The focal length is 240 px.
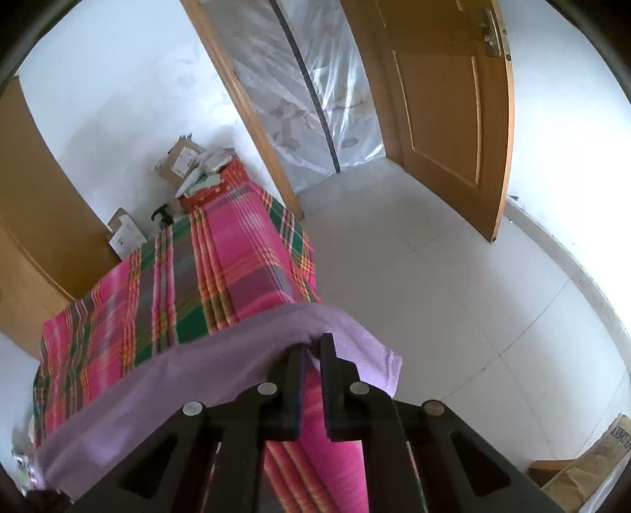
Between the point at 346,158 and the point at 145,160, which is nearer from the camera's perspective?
the point at 145,160

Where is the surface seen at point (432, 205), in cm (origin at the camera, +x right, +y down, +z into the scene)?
(65.1, -39.2, 117.4)

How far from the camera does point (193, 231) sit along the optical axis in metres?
0.322

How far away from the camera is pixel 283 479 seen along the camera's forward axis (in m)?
0.106

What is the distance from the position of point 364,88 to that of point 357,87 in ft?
0.195

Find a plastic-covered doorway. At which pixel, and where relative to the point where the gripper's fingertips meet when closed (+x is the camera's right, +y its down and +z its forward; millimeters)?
(316, 79), offset (16, -1236, 984)

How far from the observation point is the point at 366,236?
3.909 feet

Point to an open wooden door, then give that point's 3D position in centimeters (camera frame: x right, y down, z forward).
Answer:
(446,107), at (57.3, -73.3, 73.7)

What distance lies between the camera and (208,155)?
858 mm

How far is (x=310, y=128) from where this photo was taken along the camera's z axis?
1337mm

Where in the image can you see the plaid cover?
[221, 268]

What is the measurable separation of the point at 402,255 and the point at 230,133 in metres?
0.998

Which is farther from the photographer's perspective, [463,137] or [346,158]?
[346,158]

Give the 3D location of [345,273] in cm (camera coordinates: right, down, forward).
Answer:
(14.6, -1.6, 109.4)

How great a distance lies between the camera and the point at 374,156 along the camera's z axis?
160.8 centimetres

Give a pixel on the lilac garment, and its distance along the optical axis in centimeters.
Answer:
[189, 379], 14.6 centimeters

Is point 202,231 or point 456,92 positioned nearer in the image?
point 202,231

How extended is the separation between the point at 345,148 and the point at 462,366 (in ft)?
4.872

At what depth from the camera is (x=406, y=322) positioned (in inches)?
33.89

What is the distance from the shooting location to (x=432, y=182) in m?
1.201

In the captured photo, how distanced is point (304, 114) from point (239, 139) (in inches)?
20.42
